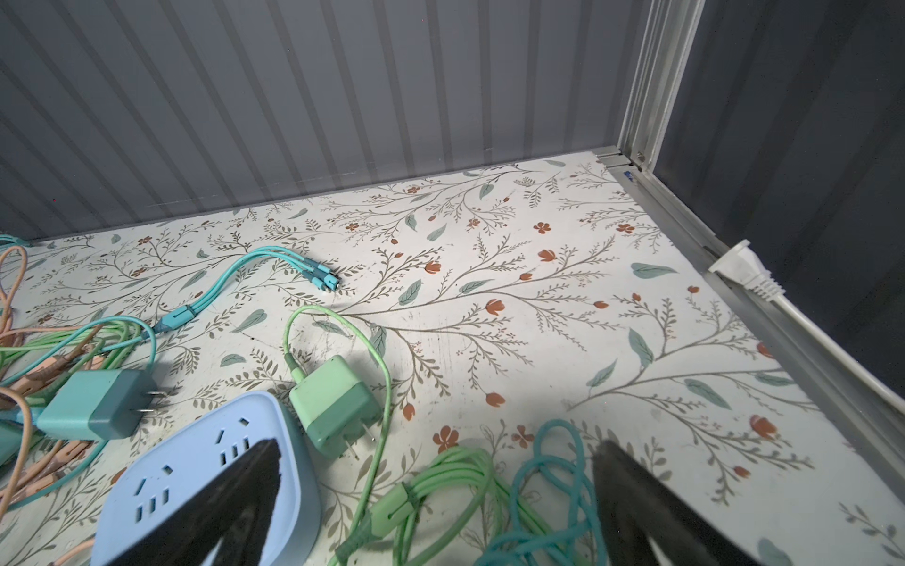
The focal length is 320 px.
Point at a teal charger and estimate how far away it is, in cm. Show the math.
Pixel: (95, 407)
Edge pixels: (95, 370), (95, 440)
Apparent span = 440 − 370 = 70 px
Real span ≈ 4.8 cm
Distance from the camera = focal length × real span ÷ apparent span = 320 × 4.8 ÷ 70 = 21.9 cm
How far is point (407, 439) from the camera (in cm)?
19.9
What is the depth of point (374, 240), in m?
0.35
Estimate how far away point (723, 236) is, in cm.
32.5
